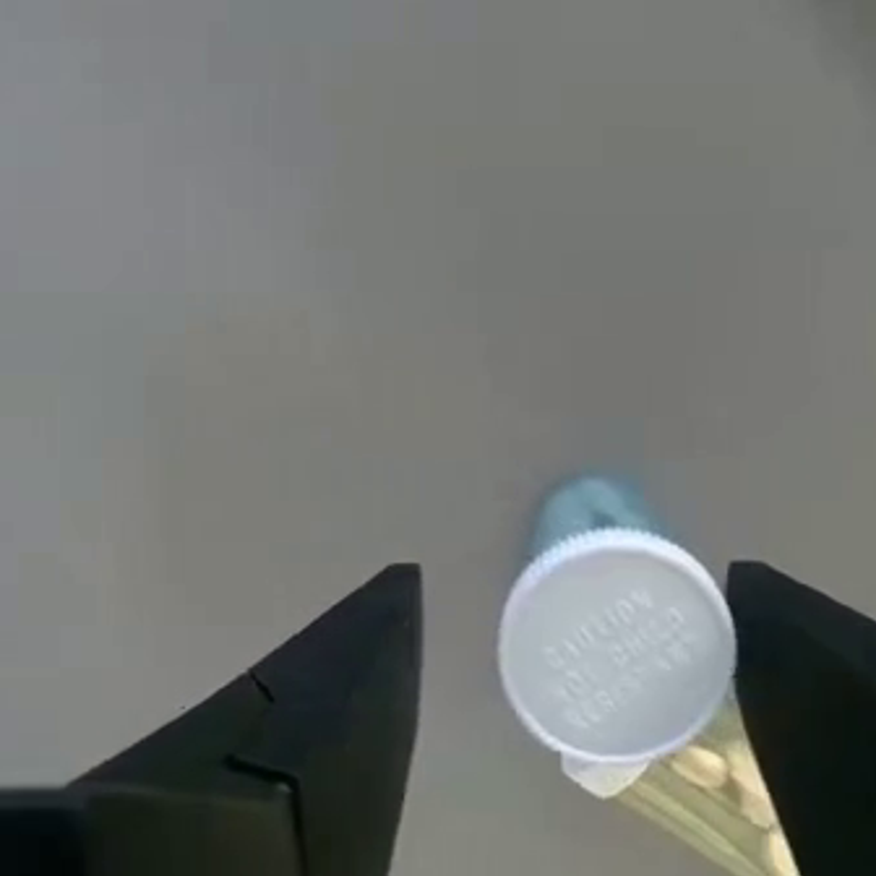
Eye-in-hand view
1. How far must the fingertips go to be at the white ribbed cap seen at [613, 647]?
0.5 centimetres
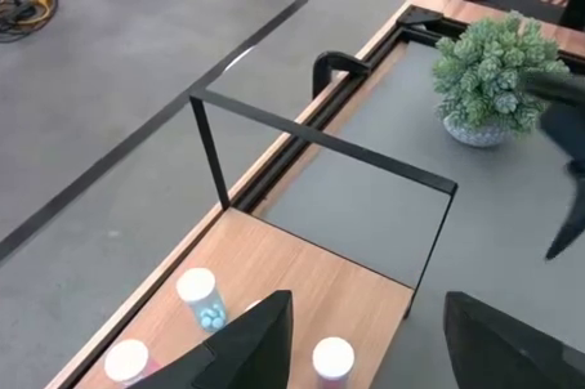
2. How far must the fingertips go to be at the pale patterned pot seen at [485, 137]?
44.2 centimetres
